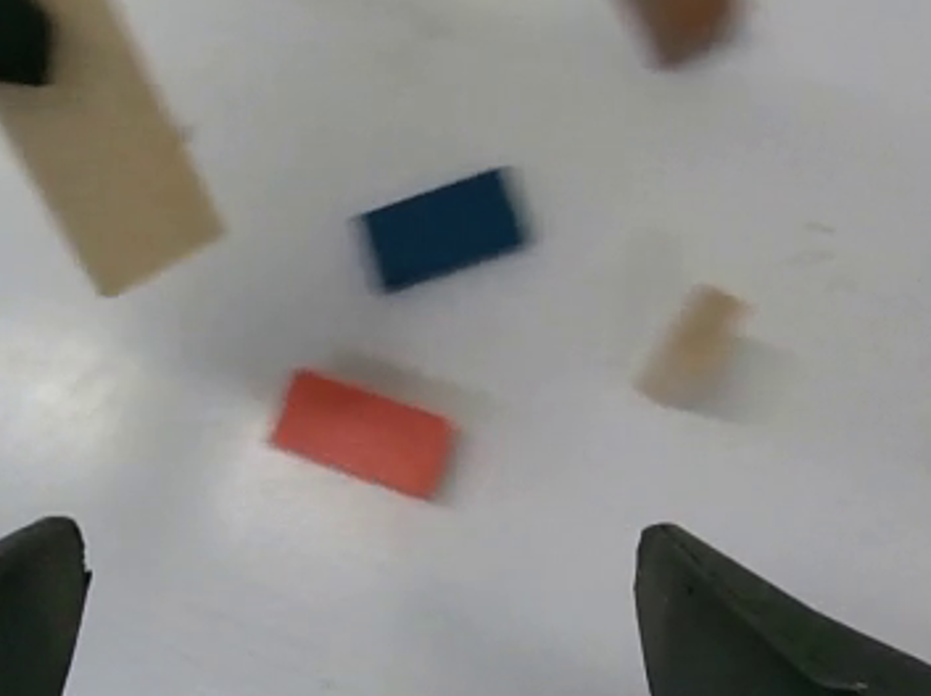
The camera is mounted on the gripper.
Prompt: Pushing a blind up over this picture from the bottom, which disappears first: the orange-red block near 346,428 or the small blue block near 444,230?
[a] the small blue block
[b] the orange-red block
Response: [b]

Prompt: Cutting away the image from the bottom up, is the orange-red block near 346,428 gone before the small blue block near 444,230?
[a] no
[b] yes
Response: [b]

